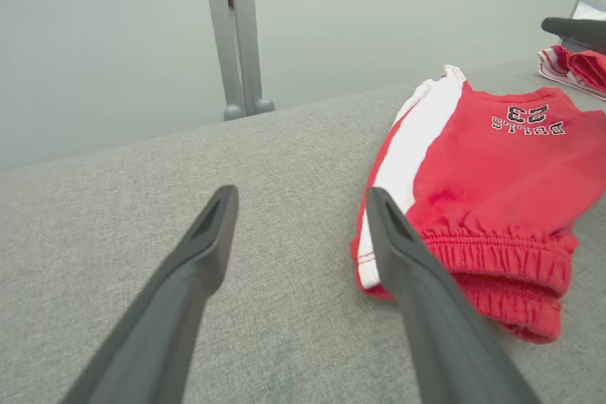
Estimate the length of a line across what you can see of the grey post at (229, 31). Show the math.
Real span ~ 7.9 cm
Endpoints: (213, 34), (257, 28)
Span in pixels = sqrt((257 - 213)**2 + (34 - 28)**2) = 44 px
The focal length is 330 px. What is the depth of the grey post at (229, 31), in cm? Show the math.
Distance from the camera = focal length * real span / span in pixels = 330 * 7.9 / 44 = 59.2 cm
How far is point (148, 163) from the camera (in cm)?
30.2
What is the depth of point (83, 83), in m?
0.540
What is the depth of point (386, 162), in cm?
23.7
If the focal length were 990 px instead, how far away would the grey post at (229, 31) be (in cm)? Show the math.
Distance from the camera = focal length * real span / span in pixels = 990 * 7.9 / 44 = 177.8 cm
